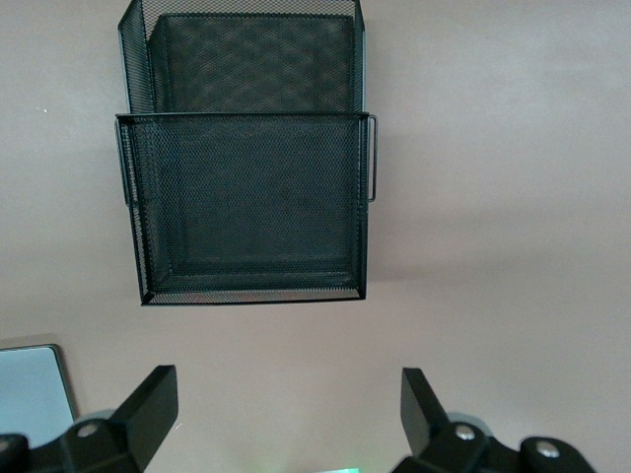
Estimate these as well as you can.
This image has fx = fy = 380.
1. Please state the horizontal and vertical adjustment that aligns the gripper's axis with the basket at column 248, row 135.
Left by 6.9cm, then up by 14.7cm
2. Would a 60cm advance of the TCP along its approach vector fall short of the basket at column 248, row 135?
No
